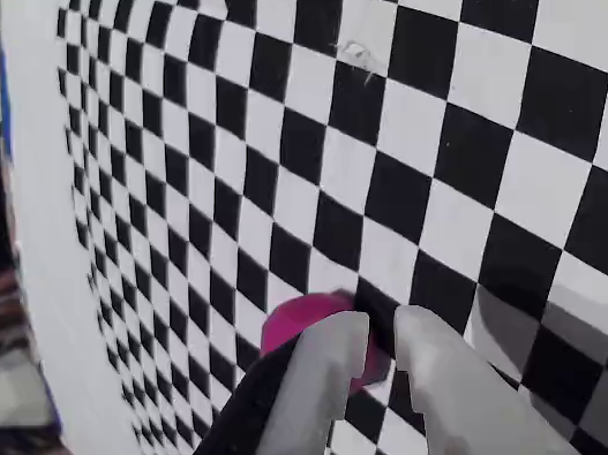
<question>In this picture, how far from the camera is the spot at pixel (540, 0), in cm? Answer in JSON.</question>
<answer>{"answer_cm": 11.7}</answer>
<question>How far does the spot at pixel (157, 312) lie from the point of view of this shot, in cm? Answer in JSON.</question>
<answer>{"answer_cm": 32.5}</answer>
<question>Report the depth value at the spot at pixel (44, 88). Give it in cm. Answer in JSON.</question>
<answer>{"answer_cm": 41.3}</answer>
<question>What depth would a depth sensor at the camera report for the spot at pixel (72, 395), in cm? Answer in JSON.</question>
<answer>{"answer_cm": 59.7}</answer>
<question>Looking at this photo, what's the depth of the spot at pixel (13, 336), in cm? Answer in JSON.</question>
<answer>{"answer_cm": 139.3}</answer>
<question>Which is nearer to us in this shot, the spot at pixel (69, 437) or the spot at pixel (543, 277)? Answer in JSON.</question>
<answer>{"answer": "spot at pixel (543, 277)"}</answer>
